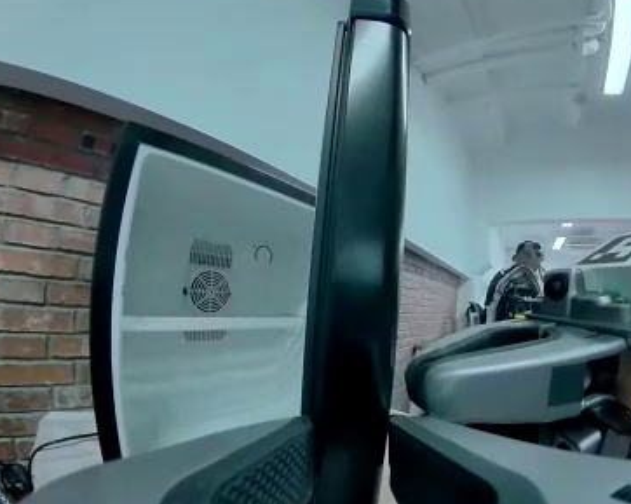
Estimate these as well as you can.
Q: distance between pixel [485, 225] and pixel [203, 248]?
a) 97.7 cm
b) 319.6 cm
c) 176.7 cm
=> b
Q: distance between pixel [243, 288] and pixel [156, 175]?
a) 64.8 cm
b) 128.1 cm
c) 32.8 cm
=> c
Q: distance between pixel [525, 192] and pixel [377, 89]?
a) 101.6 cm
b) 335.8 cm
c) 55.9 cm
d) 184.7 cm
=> b
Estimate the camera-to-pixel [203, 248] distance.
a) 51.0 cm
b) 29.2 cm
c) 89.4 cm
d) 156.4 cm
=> a
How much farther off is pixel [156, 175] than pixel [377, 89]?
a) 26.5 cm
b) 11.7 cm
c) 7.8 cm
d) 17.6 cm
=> d
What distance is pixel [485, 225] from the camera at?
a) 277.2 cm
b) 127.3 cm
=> a
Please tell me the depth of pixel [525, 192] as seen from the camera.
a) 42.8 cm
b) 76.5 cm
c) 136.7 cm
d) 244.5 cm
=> d
